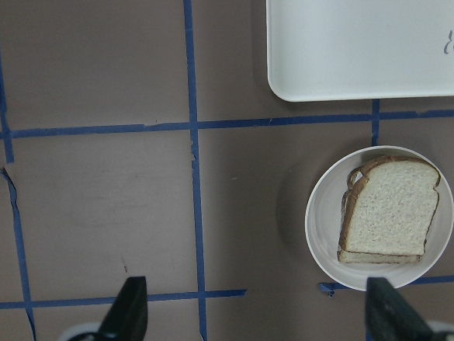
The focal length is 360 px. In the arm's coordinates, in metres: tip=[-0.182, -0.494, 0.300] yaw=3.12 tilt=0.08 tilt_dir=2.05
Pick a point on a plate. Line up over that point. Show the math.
Plate: pixel (322, 219)
Spot straight below the gripper: (226, 159)
Error right in the picture ≈ 0.125 m
Error up in the picture ≈ -0.080 m
Picture right, in the arm's axes = (cos(yaw), sin(yaw)) = (cos(3.12), sin(3.12)) = (-1.000, 0.022)
Picture up, in the arm's axes = (-sin(yaw), cos(yaw)) = (-0.022, -1.000)
Move = error right × picture right + error up × picture up = 0.125 × (-1.000, 0.022) + (-0.080) × (-0.022, -1.000) = (-0.123, 0.083) m
Target = tip + move = (-0.182, -0.494) + (-0.123, 0.083) = (-0.305, -0.411) m
Length of the move = √((-0.123)² + 0.083²) = 0.148 m
Lined up already (within 0.02 m)? 0.148 ≥ 0.02, so no
